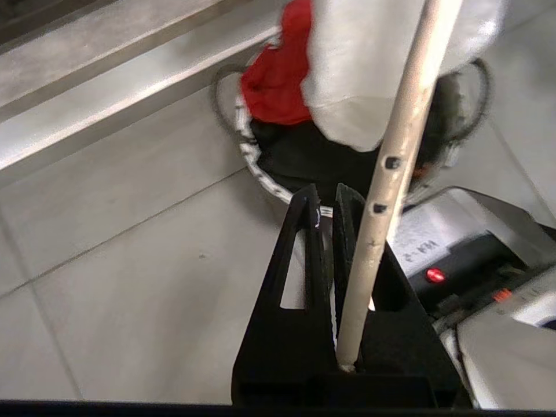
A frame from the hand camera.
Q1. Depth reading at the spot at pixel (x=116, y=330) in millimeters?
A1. Close to 895 millimetres.

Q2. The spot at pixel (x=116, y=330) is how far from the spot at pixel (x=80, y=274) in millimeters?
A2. I get 162 millimetres.

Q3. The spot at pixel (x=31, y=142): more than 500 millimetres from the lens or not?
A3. yes

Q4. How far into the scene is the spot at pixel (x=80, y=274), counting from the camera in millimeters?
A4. About 920 millimetres.

